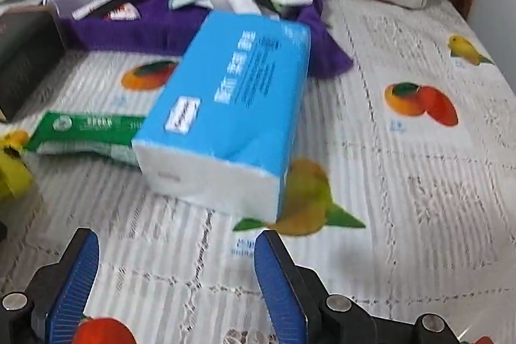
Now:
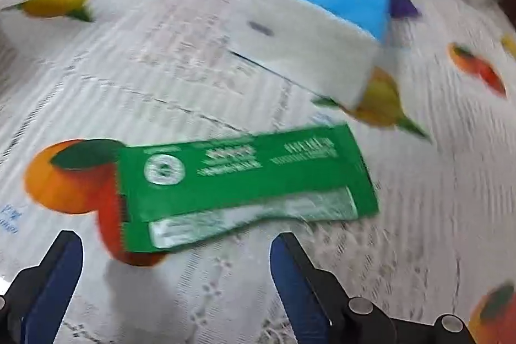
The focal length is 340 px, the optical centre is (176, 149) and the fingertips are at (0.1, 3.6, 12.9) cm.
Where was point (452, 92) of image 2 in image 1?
[392, 148]
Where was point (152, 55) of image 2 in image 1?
[86, 214]
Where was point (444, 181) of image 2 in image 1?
[381, 270]
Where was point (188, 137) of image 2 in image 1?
[126, 295]
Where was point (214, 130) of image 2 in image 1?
[146, 284]
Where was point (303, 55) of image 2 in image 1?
[215, 189]
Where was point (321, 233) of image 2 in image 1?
out of view
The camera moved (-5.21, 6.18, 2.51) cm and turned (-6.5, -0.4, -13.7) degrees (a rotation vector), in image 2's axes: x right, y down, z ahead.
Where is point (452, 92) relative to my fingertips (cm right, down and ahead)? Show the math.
In image 1: (392, 148)
Lens distortion: too large to triangulate
Depth ≈ 20.3 cm
Right of the camera ≈ 22.2 cm
Down from the camera ≈ -4.6 cm
Offset = (right, down, depth) − fingertips = (22.2, -4.6, 20.3) − (0.1, 3.6, 12.9) = (22.1, -8.2, 7.4) cm
Between the fingers? no
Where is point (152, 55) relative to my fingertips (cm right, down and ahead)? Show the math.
In image 1: (86, 214)
Lens distortion: small
Corrected for the turn = (86, 214) rotated by (6.5, 0.4, 13.7) degrees = (81, 153)
Shift in y = 153 − 55 = 98 px
Pixels from centre = 153 − 149 = 4 px
Depth = (focal length × move down − pixels from centre × move ahead) / shift = (340 × 6.18 − 4 × 2.51) / 98 = (2101.2 − 10.04) / 98 = 2091.16 / 98 = 21.3 cm
Right of the camera ≈ -1.6 cm
Down from the camera ≈ -6.1 cm
Offset = (right, down, depth) − fingertips = (-1.6, -6.1, 21.3) − (0.1, 3.6, 12.9) = (-1.7, -9.7, 8.4) cm
Between the fingers? no
